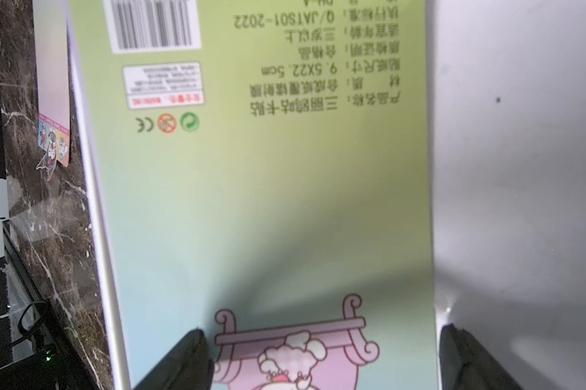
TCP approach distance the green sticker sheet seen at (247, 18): 1.1 in.
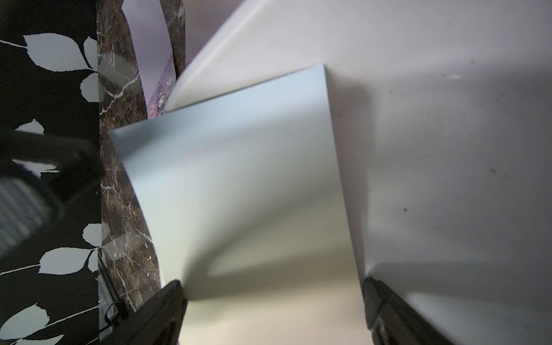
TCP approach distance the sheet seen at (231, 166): 0.4 in.
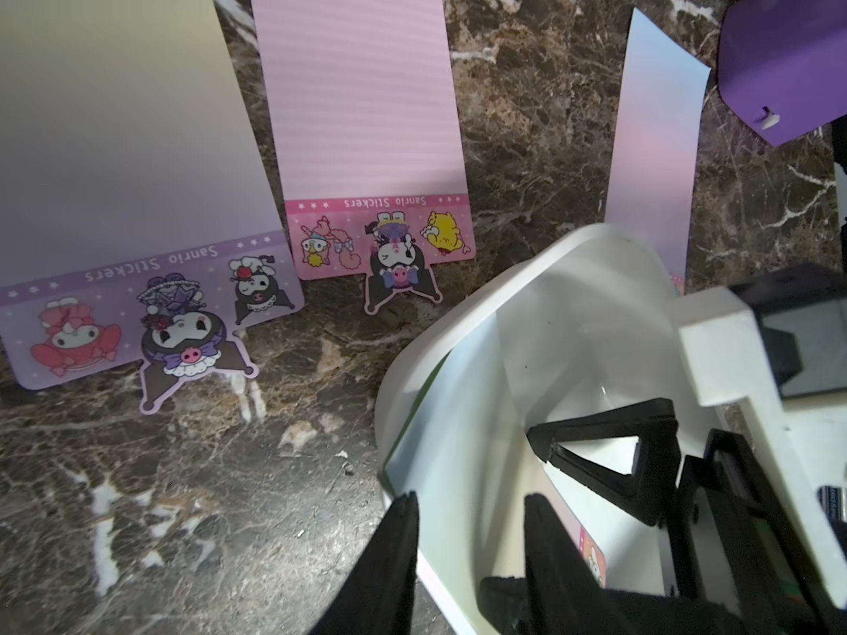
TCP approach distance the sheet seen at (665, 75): 10.4 in.
